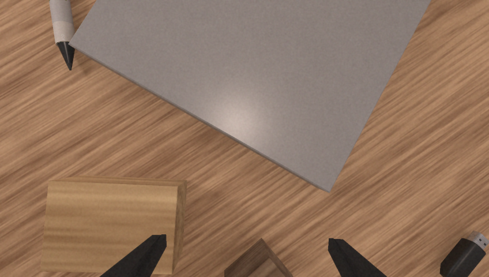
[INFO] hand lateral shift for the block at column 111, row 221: 7.3 centimeters to the left
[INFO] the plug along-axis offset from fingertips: 5.2 centimeters
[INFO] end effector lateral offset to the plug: 14.6 centimeters to the right
